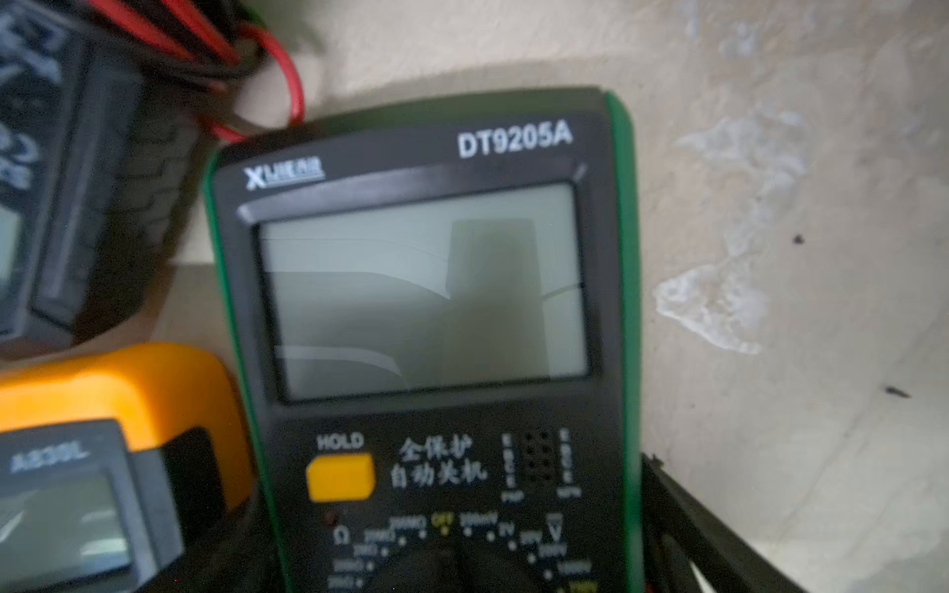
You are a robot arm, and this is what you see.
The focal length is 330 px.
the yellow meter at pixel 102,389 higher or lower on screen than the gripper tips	Higher.
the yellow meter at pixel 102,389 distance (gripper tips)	9 centimetres.
